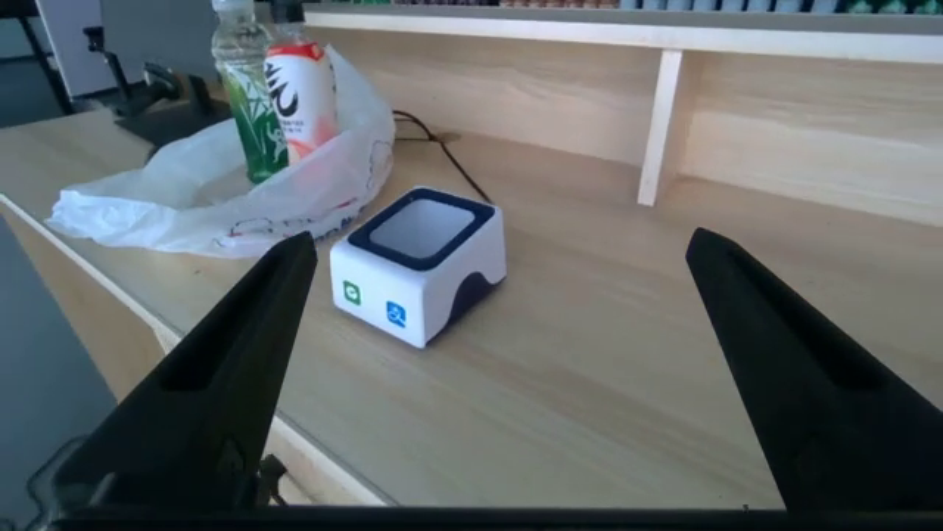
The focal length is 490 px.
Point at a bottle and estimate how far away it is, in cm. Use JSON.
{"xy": [299, 71], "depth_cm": 44.9}
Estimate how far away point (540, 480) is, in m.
0.253
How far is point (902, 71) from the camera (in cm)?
40.4
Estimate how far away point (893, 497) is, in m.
0.064
